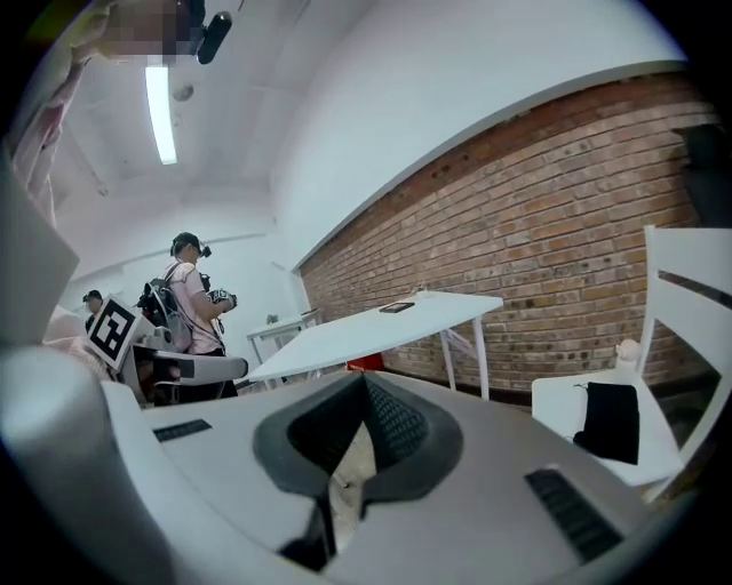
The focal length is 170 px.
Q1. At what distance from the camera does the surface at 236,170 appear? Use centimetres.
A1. 197.6 centimetres

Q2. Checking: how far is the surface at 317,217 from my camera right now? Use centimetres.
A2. 155.0 centimetres

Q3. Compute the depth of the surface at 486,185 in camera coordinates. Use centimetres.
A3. 64.3 centimetres

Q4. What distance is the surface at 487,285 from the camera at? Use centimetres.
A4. 76.2 centimetres

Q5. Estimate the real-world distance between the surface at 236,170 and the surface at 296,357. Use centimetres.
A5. 313.2 centimetres

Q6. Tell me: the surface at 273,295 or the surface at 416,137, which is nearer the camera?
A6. The surface at 416,137

